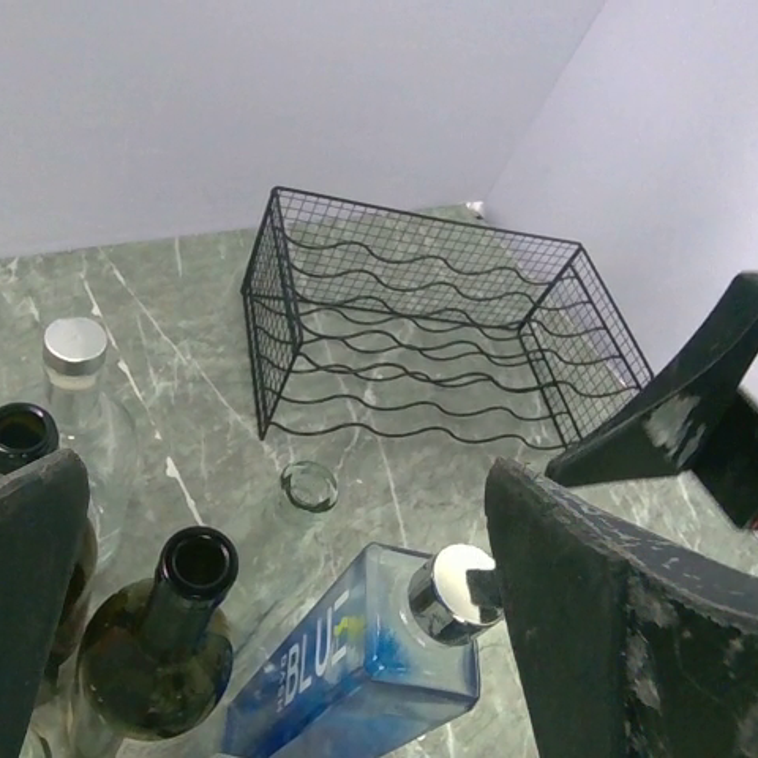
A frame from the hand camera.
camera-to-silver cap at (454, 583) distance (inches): 10.0
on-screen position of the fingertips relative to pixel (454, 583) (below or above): above
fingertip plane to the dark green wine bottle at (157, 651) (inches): 0.5
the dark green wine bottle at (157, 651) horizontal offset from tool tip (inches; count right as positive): -2.4
